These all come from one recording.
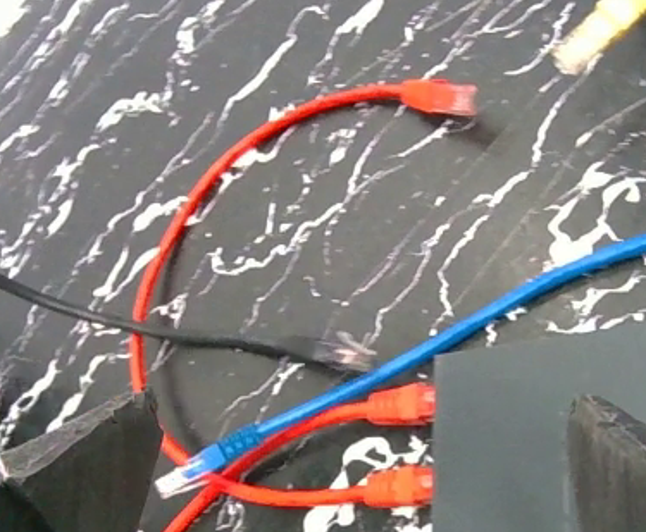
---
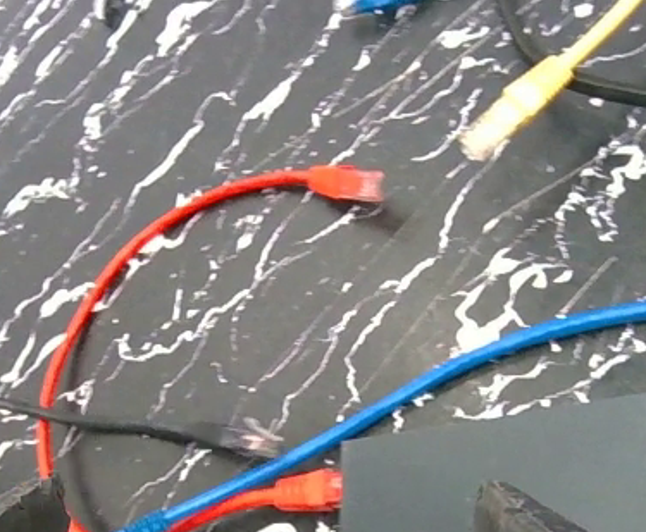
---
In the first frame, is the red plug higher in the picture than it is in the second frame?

Yes.

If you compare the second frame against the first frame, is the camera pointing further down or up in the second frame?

Up.

